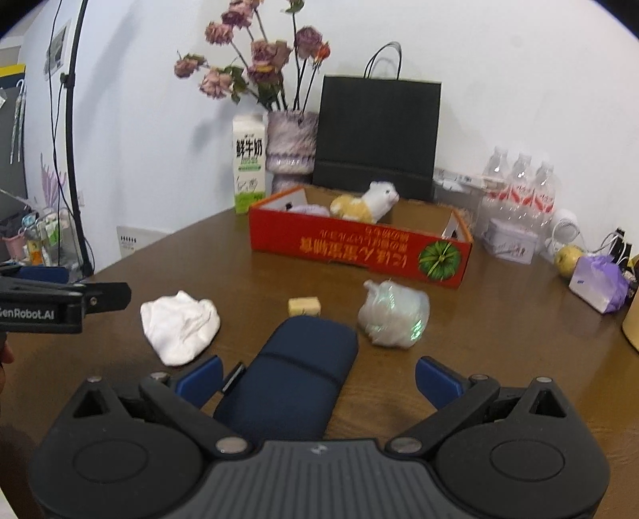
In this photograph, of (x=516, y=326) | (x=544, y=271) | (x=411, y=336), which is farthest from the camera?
(x=544, y=271)

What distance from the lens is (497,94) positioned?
487 mm

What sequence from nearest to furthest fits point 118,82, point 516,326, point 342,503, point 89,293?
point 342,503 → point 89,293 → point 516,326 → point 118,82

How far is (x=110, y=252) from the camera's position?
3.932ft

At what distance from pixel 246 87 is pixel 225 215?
30.6 cm

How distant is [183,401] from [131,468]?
0.031m

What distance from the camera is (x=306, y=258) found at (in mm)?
444

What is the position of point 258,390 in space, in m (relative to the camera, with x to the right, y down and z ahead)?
(-0.041, 0.068, 0.186)

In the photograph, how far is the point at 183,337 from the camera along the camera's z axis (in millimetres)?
250

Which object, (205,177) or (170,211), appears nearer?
(205,177)

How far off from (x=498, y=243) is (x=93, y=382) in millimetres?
631

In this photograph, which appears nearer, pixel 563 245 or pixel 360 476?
pixel 360 476

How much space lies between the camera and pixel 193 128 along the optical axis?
30.88 inches

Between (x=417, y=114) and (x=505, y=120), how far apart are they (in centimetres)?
24.5

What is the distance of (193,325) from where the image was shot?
0.261 m

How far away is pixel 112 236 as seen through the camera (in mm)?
1141

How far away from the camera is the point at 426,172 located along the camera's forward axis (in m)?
0.533

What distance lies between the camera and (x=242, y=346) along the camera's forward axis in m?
0.267

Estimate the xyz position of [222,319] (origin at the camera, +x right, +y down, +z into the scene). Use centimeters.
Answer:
(-10.5, 3.3, 30.2)

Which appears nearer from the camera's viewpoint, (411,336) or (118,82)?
(411,336)

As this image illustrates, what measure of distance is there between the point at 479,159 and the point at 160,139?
0.993 metres

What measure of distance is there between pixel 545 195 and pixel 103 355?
823mm

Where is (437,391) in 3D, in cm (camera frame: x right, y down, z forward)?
(4.8, 4.3, 11.1)
